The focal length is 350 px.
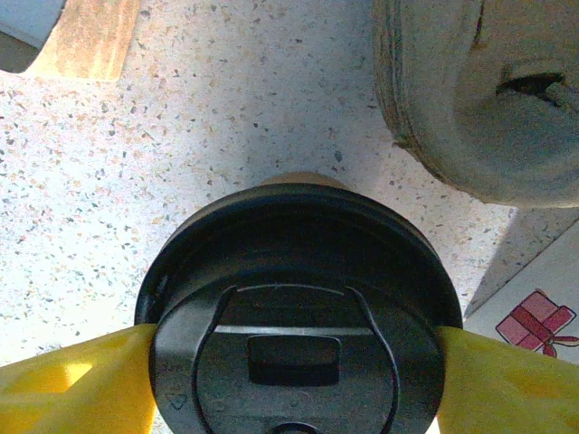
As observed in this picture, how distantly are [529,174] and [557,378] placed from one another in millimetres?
45

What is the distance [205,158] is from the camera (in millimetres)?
172

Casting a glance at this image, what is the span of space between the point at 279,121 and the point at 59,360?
126 millimetres

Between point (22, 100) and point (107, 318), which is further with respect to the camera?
point (107, 318)

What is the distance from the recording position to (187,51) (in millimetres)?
156

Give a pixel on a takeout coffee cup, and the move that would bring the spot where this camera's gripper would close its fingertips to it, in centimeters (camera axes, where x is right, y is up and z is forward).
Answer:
(291, 271), offset (-0.1, 2.3, -2.1)

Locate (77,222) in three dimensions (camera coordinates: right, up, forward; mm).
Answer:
(-113, -3, 187)

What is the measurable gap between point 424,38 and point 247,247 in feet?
0.201

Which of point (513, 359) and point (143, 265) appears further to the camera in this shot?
point (143, 265)

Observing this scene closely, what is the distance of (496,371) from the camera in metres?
0.067

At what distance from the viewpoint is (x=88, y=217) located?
185mm

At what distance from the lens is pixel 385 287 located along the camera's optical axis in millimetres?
74

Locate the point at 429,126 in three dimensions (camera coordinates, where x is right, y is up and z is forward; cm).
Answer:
(3.4, 2.2, 8.5)

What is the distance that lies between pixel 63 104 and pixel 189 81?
6.3 cm

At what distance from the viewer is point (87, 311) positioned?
0.675 ft

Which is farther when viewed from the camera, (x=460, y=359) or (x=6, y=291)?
(x=6, y=291)

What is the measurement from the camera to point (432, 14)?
2.99 inches

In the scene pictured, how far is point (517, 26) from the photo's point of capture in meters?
0.111
